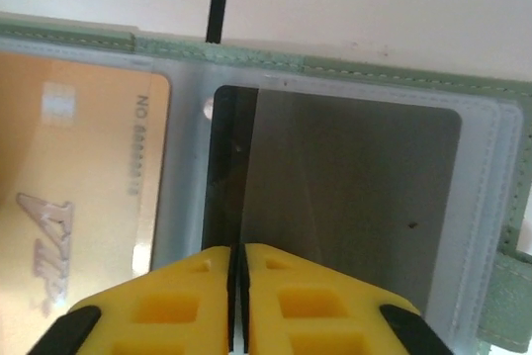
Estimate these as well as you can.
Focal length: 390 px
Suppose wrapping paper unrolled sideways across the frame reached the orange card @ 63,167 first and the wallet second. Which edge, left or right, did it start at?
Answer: Left
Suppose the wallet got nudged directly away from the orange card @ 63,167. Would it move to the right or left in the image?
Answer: Right
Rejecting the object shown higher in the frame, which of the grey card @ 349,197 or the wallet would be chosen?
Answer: The grey card
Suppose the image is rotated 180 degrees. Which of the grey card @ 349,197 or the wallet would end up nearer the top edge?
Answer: The grey card
